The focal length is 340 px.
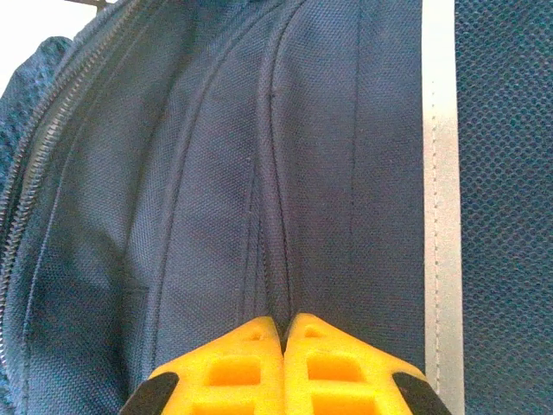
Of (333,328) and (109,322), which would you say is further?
(109,322)

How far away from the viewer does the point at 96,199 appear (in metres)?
0.110

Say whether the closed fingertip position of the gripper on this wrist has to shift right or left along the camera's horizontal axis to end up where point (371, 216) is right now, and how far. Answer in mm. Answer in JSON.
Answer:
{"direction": "right", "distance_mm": 27}

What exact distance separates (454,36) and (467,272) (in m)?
0.069

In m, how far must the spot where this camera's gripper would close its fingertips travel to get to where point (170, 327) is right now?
0.037

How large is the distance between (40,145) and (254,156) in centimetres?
6.2

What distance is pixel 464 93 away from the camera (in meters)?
0.097

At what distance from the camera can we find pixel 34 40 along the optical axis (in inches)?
6.83

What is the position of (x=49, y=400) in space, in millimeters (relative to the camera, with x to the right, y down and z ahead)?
(-66, 55, 98)

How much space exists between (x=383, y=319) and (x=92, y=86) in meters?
0.111

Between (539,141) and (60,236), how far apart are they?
14.1 centimetres

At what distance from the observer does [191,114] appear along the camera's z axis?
4.57 inches

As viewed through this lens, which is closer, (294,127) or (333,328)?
(333,328)

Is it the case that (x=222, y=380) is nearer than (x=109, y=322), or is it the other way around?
(x=222, y=380)

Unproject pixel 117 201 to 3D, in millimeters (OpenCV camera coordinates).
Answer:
(-53, -3, 113)

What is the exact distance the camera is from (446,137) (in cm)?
9.7

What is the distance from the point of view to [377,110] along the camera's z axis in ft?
0.352

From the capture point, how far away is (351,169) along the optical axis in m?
0.108

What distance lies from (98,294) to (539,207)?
0.132 meters

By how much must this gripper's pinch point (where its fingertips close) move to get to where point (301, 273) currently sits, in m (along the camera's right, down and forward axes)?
(0.006, -0.015, 0.013)

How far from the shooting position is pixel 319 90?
0.111 meters

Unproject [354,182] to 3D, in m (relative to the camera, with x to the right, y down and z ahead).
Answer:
(0.025, -0.009, 0.107)

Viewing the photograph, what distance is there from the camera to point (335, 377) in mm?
71

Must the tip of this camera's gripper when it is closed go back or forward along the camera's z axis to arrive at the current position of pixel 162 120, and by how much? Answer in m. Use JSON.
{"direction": "forward", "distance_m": 0.026}

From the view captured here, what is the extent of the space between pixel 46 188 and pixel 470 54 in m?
0.131
